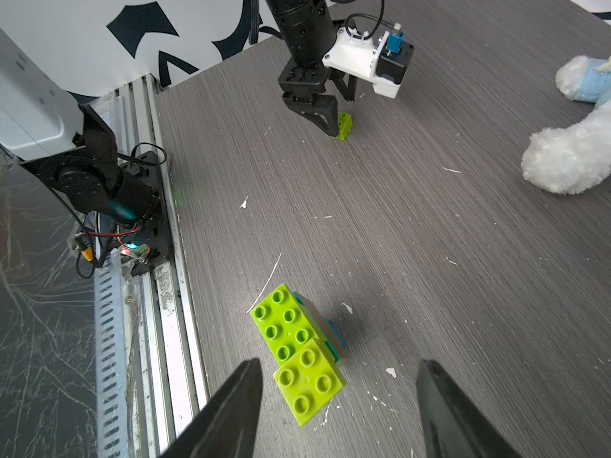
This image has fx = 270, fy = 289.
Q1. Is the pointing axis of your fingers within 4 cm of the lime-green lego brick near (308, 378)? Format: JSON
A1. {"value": false}

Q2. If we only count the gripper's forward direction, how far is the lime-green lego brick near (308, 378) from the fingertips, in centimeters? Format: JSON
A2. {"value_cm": 4}

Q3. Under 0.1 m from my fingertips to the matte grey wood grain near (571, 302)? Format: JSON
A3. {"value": false}

